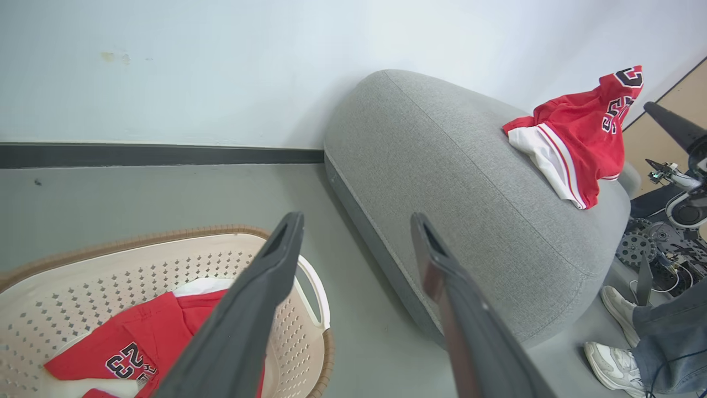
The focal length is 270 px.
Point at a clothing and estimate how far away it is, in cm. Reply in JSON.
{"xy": [570, 139], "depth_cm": 39.5}
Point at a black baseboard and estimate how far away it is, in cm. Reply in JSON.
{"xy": [101, 152], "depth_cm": 42.1}
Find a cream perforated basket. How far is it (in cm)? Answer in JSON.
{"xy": [64, 293], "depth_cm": 24.1}
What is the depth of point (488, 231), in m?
0.364
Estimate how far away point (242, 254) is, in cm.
36.3
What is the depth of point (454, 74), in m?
0.702
